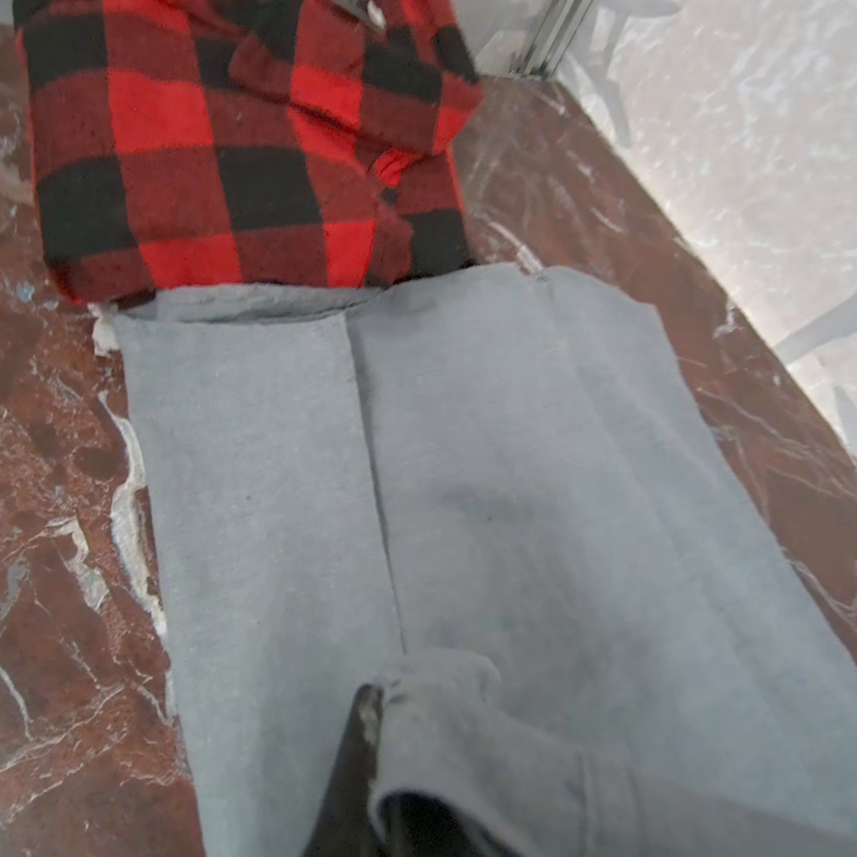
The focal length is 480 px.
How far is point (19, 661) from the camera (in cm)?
16.1
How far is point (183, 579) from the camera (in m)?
0.184
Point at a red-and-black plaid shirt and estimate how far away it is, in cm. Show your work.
Pixel: (241, 135)
Edges: (33, 150), (447, 150)
Size in pixels = 447 - 33 = 414 px
True size ≈ 18.9 cm
Depth = focal length · true size / size in pixels = 480 · 18.9 / 414 = 21.9 cm
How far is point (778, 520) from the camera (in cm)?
30.6
